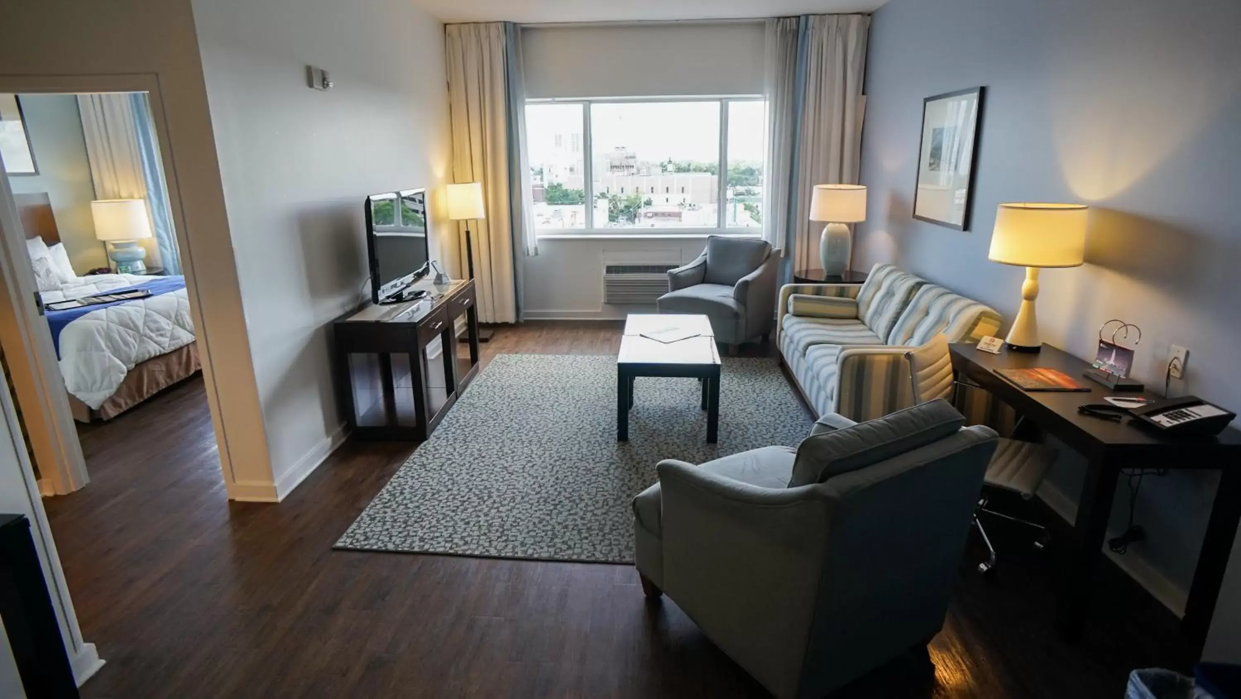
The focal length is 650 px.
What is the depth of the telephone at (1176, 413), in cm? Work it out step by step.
Edge pixels: (1131, 417), (1235, 415)
Real span across the view ~ 30.9 cm
Span in the image = sqrt((1235 - 1131)**2 + (417 - 415)**2) = 104 px
Distance = focal length * real span / span in the image = 650 * 30.9 / 104 = 193.1 cm
